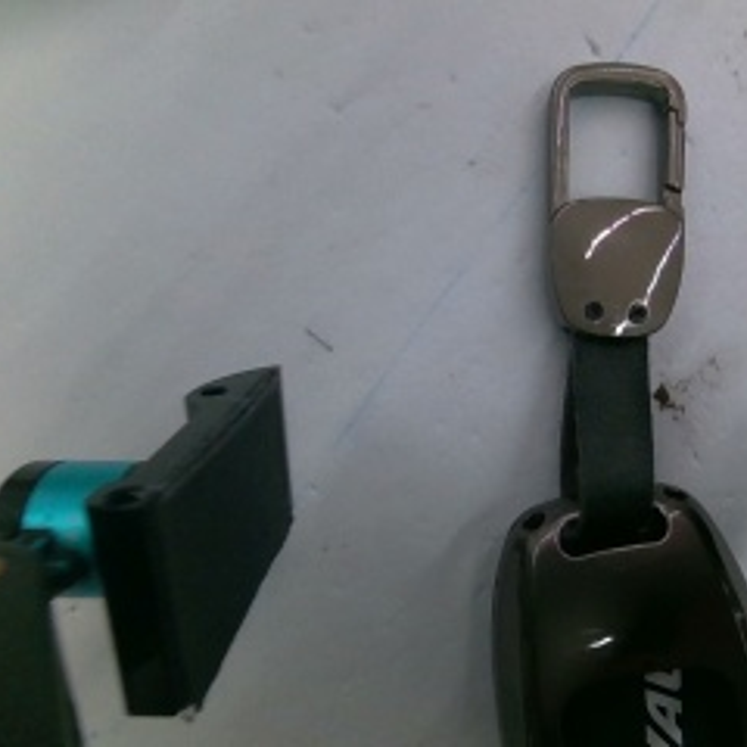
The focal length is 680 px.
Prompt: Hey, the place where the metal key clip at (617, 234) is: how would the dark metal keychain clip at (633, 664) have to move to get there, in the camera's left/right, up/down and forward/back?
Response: Left: 0.000 m, then up: 0.061 m, then forward: 0.008 m.

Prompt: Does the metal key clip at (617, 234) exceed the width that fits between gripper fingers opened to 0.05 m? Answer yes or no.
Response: No.

